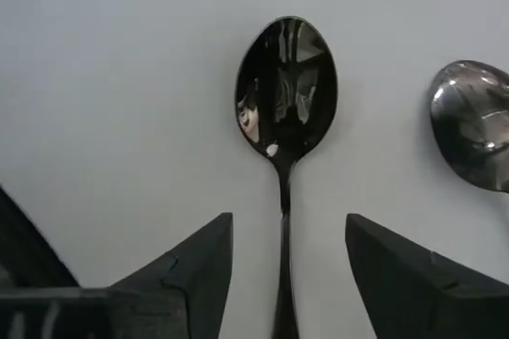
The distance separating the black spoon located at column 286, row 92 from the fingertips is 4.8 cm.
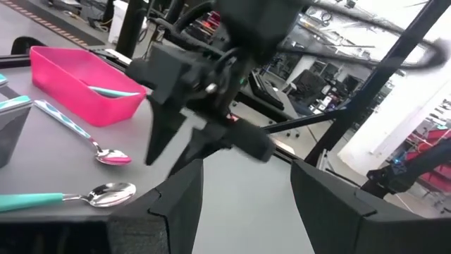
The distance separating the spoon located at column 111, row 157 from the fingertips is 30.8 cm.
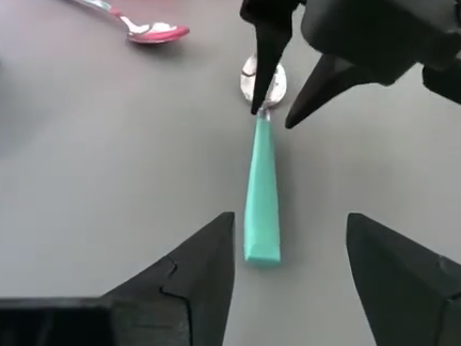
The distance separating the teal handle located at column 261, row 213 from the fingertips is 7.8 cm.
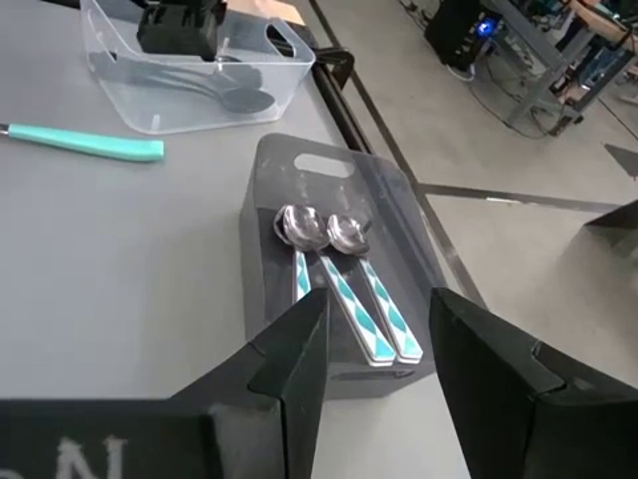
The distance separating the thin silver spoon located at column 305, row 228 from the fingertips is 27.1 cm.
